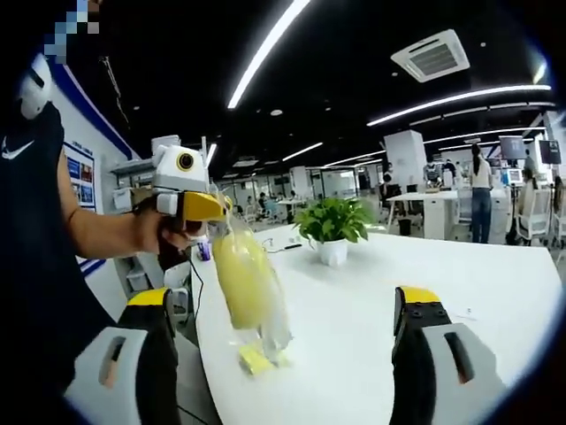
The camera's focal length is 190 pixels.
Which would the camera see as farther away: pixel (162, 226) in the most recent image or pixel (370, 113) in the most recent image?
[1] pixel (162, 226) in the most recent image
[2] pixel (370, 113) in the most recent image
[2]
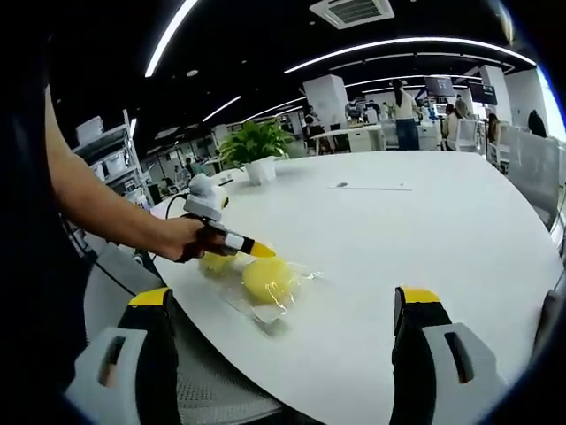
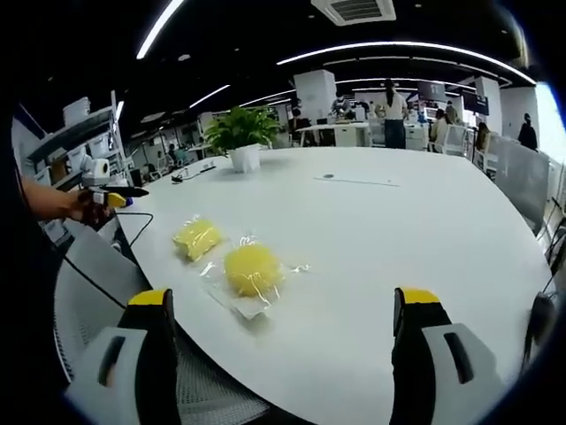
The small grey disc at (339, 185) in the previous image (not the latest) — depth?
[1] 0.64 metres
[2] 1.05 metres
[1]
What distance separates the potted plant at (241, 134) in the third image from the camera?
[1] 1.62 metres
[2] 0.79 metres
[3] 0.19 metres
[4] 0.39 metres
[2]
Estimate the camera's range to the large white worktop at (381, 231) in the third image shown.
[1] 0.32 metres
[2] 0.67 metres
[1]
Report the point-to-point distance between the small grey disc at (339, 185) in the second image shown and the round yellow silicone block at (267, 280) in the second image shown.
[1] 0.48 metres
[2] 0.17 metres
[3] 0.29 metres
[1]
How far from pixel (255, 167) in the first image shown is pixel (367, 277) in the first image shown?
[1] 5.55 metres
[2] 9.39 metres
[1]
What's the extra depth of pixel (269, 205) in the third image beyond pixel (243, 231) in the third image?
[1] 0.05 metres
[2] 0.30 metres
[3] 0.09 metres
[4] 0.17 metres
[3]
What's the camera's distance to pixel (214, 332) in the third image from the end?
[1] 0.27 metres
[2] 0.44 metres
[2]
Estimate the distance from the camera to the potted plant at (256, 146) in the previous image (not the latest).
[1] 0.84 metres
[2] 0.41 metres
[1]
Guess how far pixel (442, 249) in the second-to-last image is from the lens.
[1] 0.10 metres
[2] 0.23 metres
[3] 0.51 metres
[2]
